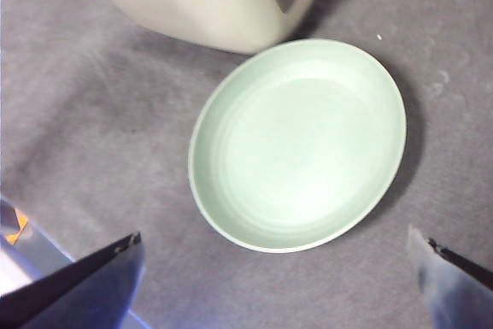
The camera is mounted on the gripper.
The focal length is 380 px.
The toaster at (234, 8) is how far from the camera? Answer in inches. 13.0in.
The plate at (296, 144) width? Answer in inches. 7.7in.
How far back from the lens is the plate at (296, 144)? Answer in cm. 35.2cm.
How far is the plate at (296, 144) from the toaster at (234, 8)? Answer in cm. 13.0cm.
